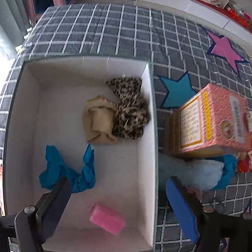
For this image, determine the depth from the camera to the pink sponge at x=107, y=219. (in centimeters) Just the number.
18.9
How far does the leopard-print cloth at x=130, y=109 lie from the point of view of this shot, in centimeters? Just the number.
20.9
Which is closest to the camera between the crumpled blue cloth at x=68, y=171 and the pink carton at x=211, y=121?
pink carton
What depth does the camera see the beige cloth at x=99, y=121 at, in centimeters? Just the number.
24.2
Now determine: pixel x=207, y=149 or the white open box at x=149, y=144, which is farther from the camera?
white open box at x=149, y=144
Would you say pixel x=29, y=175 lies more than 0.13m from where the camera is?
Yes
